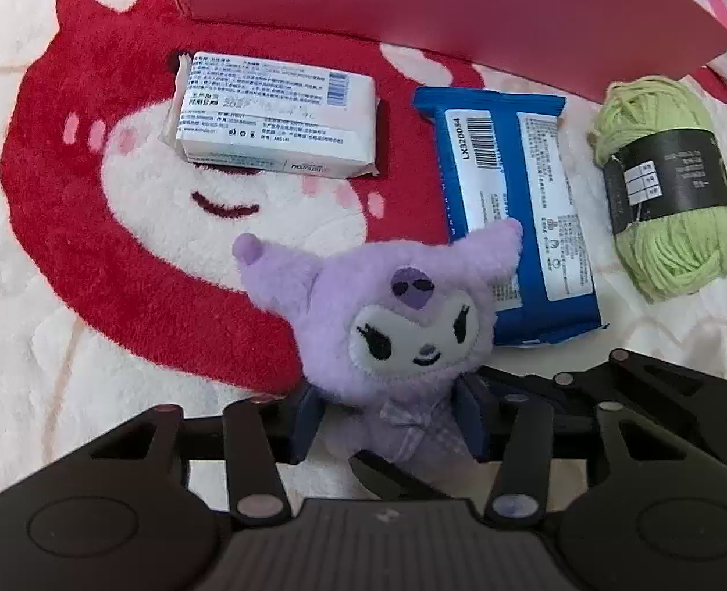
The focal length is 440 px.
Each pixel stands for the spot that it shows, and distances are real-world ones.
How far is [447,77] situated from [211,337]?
0.560 feet

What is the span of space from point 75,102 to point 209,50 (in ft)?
0.216

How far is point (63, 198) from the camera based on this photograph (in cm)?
13.9

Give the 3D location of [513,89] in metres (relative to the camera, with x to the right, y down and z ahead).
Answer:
(0.084, -0.118, 0.215)

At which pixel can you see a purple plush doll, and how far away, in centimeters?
(409, 316), 12.3 centimeters

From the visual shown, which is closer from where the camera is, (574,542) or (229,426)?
(574,542)

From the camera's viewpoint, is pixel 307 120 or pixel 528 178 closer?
pixel 307 120

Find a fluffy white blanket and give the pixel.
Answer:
(29, 327)

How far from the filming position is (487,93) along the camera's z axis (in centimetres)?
18.2

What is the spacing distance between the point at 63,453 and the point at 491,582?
0.154m

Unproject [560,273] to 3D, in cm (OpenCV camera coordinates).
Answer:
(9.2, -1.0, 18.5)

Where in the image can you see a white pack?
(276,118)

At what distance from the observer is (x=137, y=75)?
0.155 m

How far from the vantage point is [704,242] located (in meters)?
0.167

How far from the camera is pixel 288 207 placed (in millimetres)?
169

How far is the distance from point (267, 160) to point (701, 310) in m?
0.289

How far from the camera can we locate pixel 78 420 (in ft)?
0.426

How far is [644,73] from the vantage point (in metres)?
0.190

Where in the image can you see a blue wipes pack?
(520, 210)

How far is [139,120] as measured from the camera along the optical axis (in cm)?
15.4

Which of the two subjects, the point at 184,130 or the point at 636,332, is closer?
the point at 184,130
